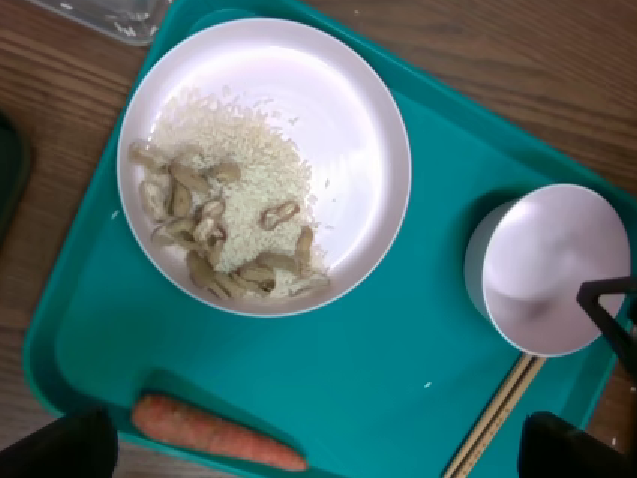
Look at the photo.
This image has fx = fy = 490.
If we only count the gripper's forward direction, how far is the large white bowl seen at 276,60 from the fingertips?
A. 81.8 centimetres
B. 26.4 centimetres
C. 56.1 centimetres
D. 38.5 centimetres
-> B
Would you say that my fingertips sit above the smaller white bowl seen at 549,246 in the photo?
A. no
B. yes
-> A
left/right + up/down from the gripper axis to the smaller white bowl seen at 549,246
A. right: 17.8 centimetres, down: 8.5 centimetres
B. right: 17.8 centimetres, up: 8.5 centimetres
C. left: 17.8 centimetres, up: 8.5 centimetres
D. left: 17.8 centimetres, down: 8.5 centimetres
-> A
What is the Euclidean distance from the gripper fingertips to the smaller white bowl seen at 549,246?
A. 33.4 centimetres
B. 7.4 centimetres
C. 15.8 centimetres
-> A
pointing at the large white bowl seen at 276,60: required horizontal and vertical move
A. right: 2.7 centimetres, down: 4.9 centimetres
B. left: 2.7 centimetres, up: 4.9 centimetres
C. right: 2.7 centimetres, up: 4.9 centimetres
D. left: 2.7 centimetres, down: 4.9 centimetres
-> B
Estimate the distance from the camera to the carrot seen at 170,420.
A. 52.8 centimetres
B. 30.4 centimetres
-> B
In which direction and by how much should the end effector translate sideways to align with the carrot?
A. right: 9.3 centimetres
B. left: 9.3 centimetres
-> B
